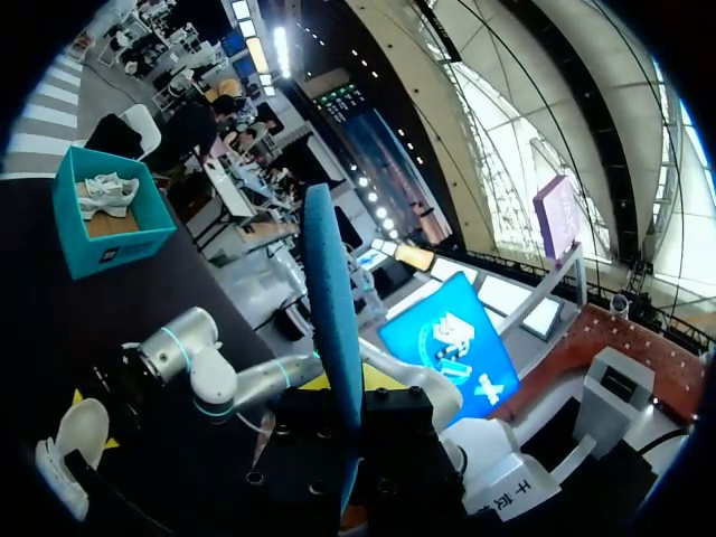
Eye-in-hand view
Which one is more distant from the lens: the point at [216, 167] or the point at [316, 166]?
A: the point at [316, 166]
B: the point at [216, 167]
A
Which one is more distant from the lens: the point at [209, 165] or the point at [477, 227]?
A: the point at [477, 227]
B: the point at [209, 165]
A
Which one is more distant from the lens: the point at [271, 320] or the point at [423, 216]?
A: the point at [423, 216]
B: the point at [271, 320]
A
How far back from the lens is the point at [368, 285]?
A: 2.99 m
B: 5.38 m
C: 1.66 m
A
